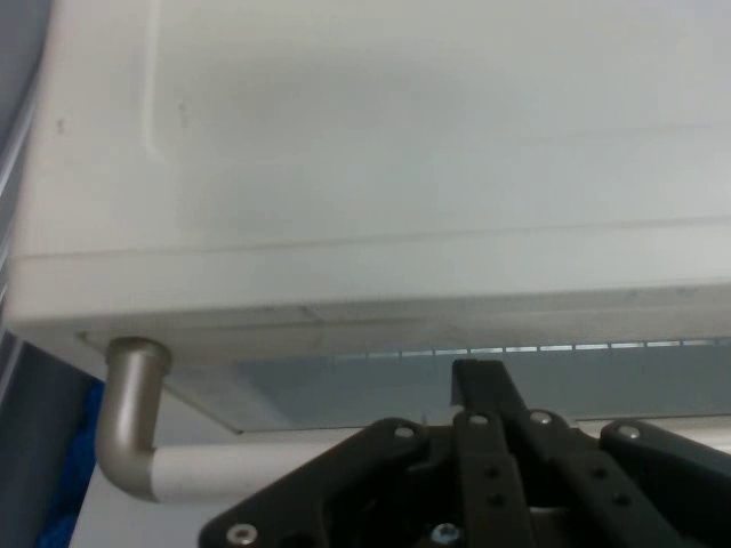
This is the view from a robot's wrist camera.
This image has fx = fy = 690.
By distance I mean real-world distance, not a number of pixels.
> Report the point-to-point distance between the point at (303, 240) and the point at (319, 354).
2.0 in.
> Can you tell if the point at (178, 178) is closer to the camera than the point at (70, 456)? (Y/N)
Y.
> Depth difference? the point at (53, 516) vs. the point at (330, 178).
18.9 in.
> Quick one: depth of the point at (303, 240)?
8.6 in.
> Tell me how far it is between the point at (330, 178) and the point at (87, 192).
3.1 in.
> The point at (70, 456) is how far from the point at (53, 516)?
2.4 in.
